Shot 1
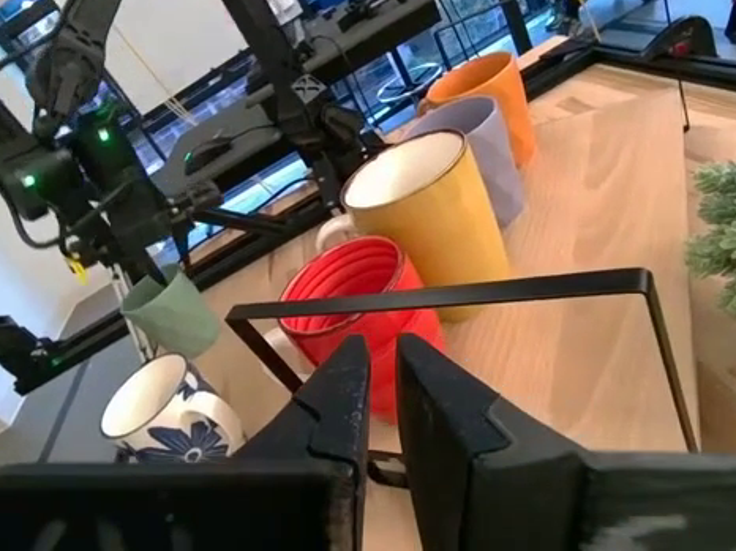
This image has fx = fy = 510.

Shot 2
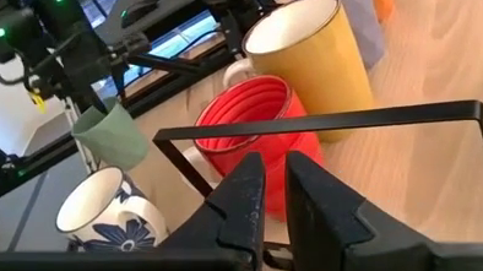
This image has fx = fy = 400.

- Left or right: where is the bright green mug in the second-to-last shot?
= left
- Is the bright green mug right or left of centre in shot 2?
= left
